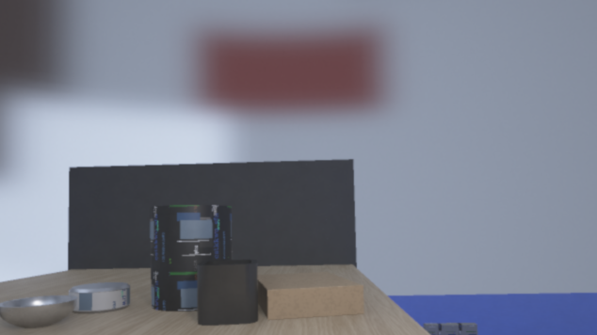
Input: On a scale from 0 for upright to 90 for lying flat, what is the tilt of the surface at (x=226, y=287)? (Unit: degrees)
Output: 0
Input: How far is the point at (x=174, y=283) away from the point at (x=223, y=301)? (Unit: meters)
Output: 0.12
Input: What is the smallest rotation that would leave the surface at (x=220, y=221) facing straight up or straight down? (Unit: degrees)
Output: 90
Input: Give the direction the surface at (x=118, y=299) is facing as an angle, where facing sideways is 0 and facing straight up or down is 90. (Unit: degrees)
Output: 0
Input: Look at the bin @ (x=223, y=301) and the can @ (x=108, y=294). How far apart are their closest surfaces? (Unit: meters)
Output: 0.14
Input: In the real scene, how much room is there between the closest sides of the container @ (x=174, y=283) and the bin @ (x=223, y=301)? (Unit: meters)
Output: 0.02
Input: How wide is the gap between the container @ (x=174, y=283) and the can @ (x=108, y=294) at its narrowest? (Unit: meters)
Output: 0.03
